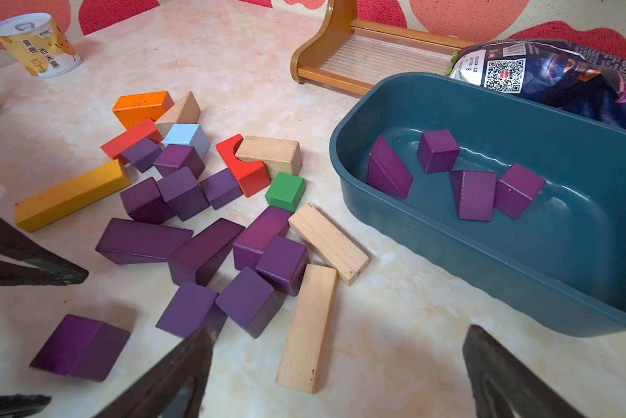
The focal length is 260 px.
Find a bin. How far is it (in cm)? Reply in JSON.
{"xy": [446, 262], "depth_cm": 19.9}
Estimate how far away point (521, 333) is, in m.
0.187
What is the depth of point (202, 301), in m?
0.177
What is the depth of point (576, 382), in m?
0.169
